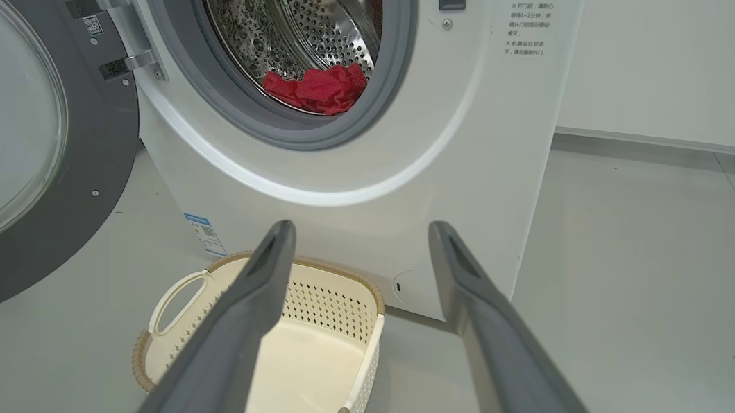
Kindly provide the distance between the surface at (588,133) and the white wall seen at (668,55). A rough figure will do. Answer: 208 mm
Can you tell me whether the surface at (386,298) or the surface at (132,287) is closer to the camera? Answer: the surface at (386,298)
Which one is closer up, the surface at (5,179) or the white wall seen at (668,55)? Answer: the surface at (5,179)
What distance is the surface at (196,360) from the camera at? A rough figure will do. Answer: 61 mm
